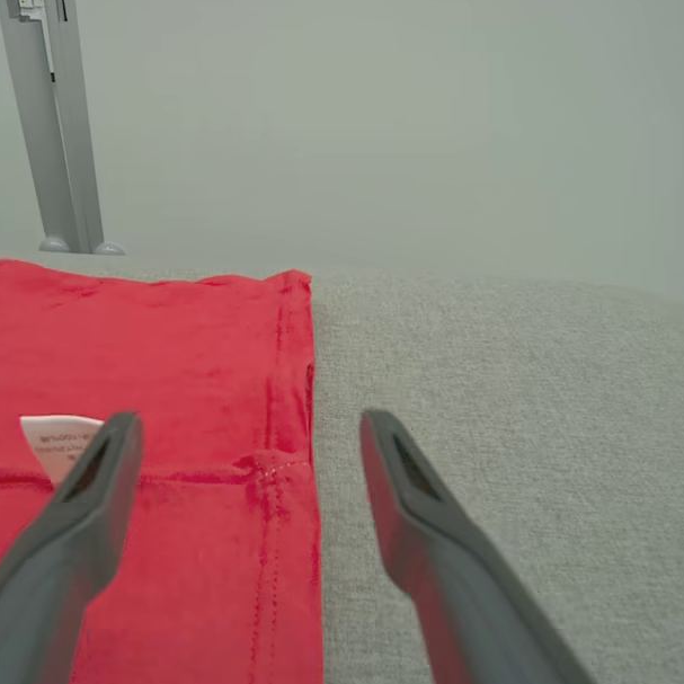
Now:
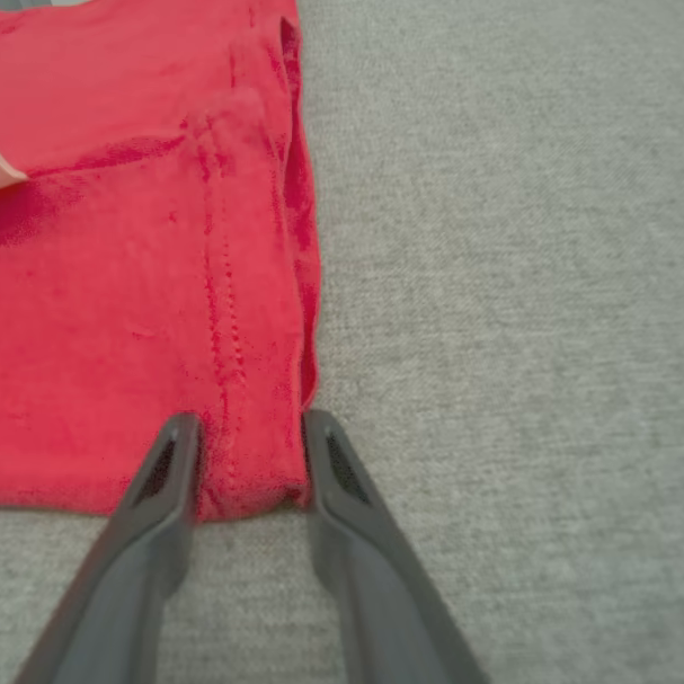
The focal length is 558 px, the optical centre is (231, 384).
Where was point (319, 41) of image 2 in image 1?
[327, 363]
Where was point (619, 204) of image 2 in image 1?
[531, 559]
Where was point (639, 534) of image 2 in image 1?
out of view
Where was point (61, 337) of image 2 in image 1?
[127, 621]
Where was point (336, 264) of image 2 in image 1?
[330, 582]
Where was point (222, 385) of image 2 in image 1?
out of view
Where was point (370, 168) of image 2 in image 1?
[358, 496]
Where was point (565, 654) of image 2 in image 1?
out of view
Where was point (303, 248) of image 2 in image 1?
[308, 568]
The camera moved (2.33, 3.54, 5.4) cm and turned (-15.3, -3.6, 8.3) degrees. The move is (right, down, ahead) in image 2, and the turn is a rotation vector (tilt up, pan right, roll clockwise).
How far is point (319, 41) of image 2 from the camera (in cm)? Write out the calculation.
Same point in image 1: (327, 363)
Lens distortion: small
With the camera's turn undone = (327, 363) rotated by (15.3, 3.6, -8.3) degrees = (354, 190)
Disparity in y = 190 - 41 = 149 px
Pixels from centre = 190 - 384 = -194 px
Depth = (focal length * move down - pixels from centre * move ahead) / disparity = (558 * 3.54 - (-194) * 5.4) / 149 = (1975.32 - (-1047.6)) / 149 = 3022.92 / 149 = 20.3 cm
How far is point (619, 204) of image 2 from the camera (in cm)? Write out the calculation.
Same point in image 1: (531, 559)
Lens distortion: small
With the camera's turn undone = (531, 559) rotated by (15.3, 3.6, -8.3) degrees = (577, 362)
Disparity in y = 362 - 204 = 158 px
Pixels from centre = 362 - 384 = -22 px
Depth = (focal length * move down - pixels from centre * move ahead) / disparity = (558 * 3.54 - (-22) * 5.4) / 158 = (1975.32 - (-118.8)) / 158 = 2094.12 / 158 = 13.3 cm
